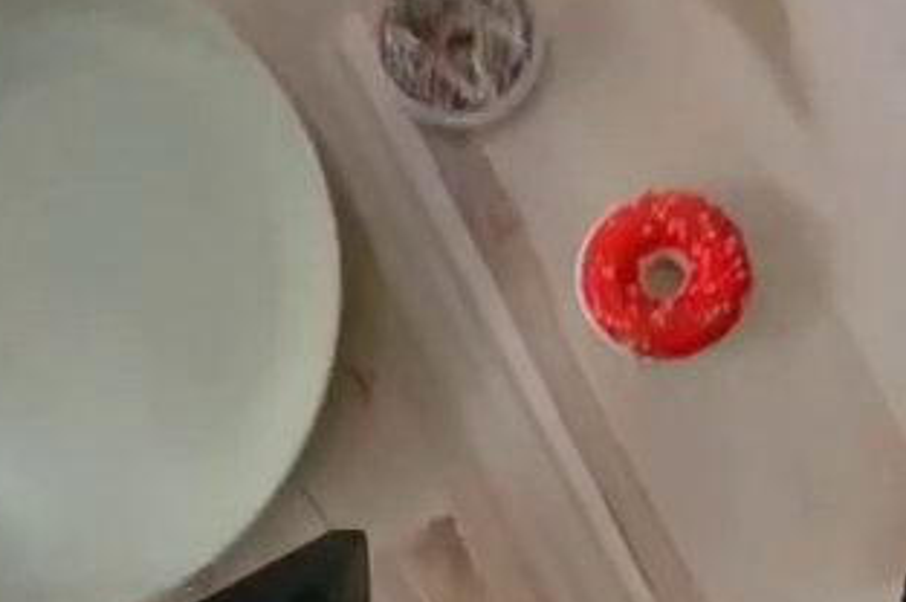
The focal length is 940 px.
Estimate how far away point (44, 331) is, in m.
0.298
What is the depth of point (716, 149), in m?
0.288
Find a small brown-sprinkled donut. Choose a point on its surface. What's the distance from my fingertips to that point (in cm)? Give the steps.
Where the fingertips would meet: at (653, 586), depth ≈ 11.0 cm
Small brown-sprinkled donut: at (458, 36), depth ≈ 29.1 cm
Ahead = object depth - fingertip depth = 29.1 - 11.0 = 18.1 cm
Right of the fingertips ≈ -4.4 cm
Down from the fingertips ≈ -13.9 cm
Total distance = √(ahead² + right² + down²) = √(18.1² + (-4.4)² + (-13.9)²) = 23.2 cm
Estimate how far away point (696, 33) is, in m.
0.287
